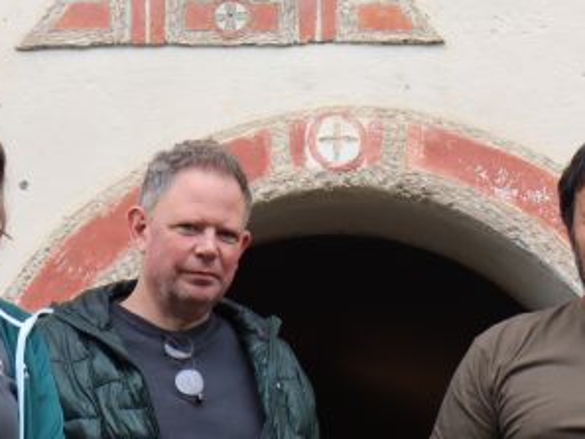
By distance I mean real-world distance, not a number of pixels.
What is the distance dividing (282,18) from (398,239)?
88cm

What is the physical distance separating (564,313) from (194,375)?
27.2 inches

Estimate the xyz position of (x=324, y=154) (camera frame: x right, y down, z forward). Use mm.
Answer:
(76, -157, 6640)

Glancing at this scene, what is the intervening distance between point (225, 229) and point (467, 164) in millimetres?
1831

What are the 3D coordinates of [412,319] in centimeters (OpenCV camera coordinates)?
(41, 35, 943)

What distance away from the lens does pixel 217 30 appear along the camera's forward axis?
6.72m

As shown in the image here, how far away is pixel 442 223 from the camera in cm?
683

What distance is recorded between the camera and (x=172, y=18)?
6.72 meters

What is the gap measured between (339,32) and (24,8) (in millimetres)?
774

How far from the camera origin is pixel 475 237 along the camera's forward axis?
679 cm

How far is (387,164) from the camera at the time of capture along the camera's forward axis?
262 inches

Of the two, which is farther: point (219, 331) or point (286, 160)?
point (286, 160)

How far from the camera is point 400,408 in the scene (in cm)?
999

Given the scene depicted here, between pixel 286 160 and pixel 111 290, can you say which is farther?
pixel 286 160

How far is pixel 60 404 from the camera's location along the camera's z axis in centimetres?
459

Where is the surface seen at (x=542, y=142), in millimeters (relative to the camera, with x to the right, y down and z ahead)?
(612, -188, 6694)

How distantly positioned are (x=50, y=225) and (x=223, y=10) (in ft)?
2.23

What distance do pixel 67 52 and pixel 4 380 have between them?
2393 mm

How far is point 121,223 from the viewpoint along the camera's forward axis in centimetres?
659

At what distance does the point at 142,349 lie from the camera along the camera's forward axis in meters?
4.88
